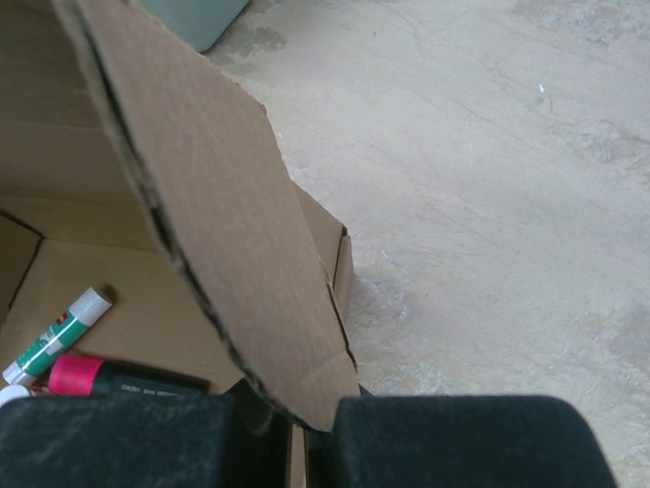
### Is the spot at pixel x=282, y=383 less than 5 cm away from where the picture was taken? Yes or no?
No

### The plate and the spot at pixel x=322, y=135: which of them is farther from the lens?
Not in view

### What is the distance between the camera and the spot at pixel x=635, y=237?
About 29.7 cm

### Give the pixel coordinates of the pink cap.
x=75, y=375

